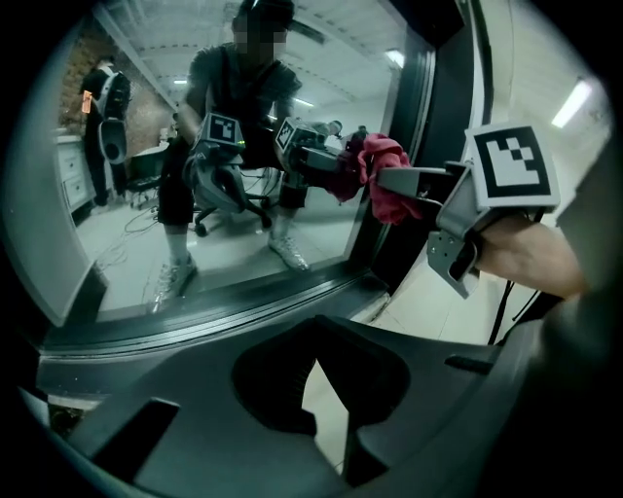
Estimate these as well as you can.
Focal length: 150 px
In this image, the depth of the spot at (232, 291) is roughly 26.1 centimetres.
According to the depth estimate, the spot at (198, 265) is 50.4 centimetres from the camera.
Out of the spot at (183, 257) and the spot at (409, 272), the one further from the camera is the spot at (183, 257).
